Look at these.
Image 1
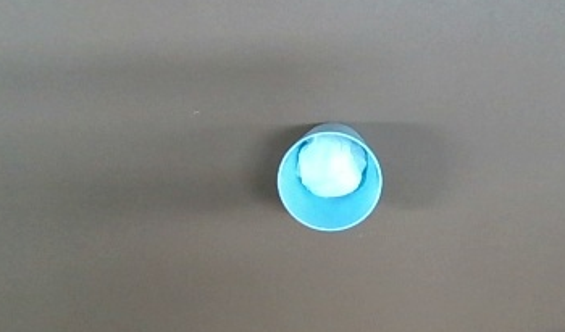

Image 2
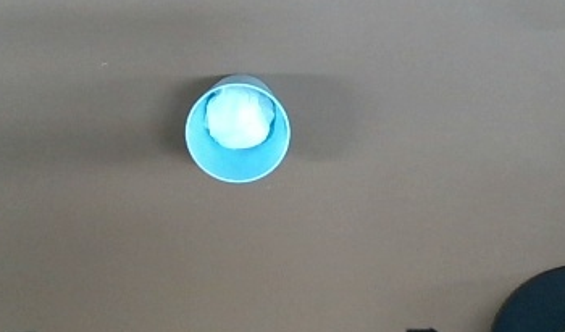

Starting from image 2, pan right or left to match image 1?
Left.
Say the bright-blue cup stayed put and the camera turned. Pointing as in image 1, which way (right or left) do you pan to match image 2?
Right.
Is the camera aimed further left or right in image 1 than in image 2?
Left.
